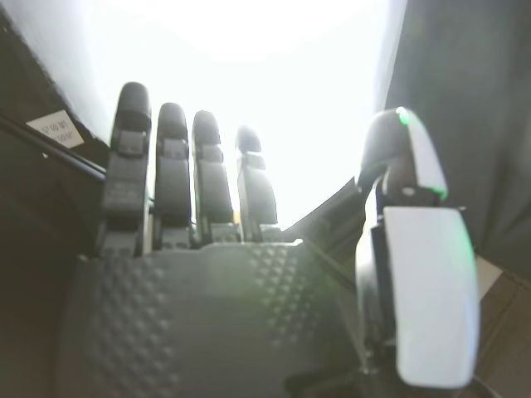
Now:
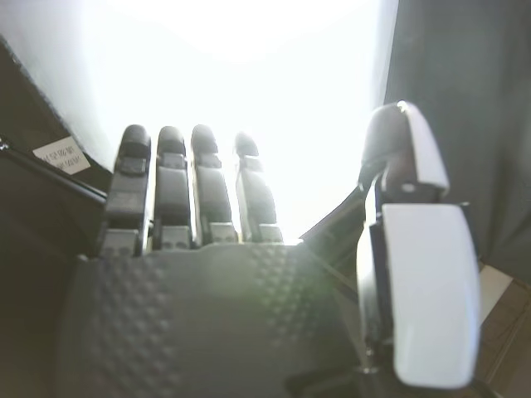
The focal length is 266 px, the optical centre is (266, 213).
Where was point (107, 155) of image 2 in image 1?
[103, 125]
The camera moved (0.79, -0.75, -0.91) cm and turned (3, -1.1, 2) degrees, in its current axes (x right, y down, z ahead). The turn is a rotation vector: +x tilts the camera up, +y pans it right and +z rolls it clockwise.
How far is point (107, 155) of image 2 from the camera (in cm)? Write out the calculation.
Match in image 1: (103, 125)
Lens distortion: small
With the camera's turn undone = (103, 125) rotated by (-3, 1.1, -2) degrees = (110, 147)
Parallax in y = 147 − 155 = -8 px, too small to triangulate
Depth ≈ 30.3 cm
